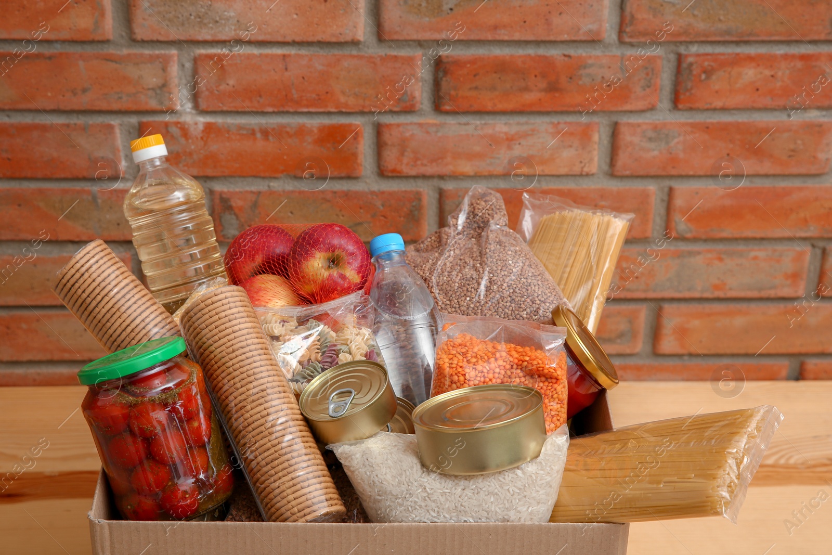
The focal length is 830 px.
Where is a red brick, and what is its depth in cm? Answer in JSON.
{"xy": [262, 148], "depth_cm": 95.9}
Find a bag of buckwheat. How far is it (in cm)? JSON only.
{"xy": [485, 266], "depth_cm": 77.8}
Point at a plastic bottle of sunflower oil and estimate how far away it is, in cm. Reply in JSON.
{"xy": [170, 226], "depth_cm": 83.3}
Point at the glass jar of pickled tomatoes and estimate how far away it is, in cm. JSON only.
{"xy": [156, 432], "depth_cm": 58.0}
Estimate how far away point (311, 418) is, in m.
0.621
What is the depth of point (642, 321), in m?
1.065
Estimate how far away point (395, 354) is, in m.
0.738
